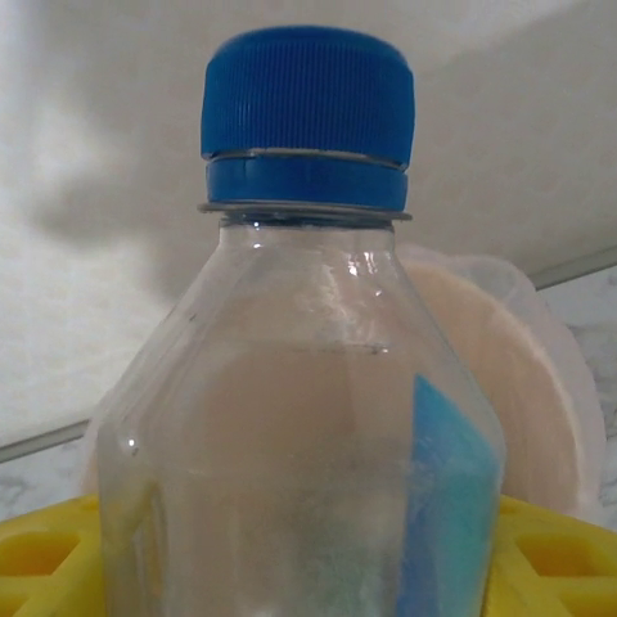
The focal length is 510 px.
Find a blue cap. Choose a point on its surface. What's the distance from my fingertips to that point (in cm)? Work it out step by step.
Where the fingertips would meet: at (297, 507), depth ≈ 9.3 cm
Blue cap: at (327, 93), depth ≈ 6.7 cm
Forward = object depth - fingertip depth = 6.7 - 9.3 = -2.6 cm
Right of the fingertips ≈ 0.4 cm
Down from the fingertips ≈ -6.5 cm
Distance = √(forward² + right² + down²) = √((-2.6)² + 0.4² + (-6.5)²) = 7.0 cm
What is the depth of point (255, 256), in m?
0.07
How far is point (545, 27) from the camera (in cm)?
41.0
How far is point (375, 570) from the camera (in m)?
0.06
